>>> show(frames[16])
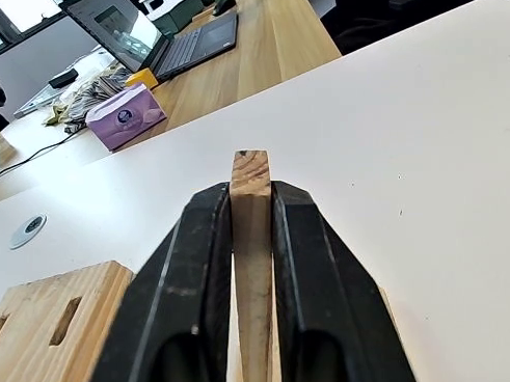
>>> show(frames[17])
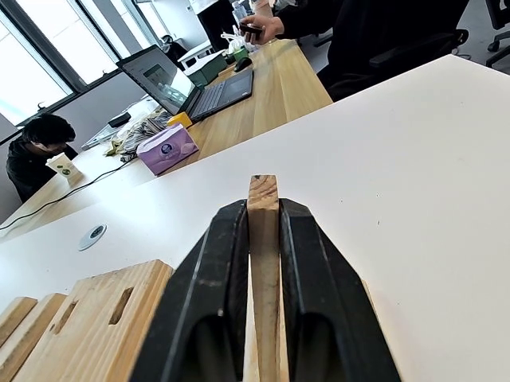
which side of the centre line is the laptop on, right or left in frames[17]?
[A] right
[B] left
B
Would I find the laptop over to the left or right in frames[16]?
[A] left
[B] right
A
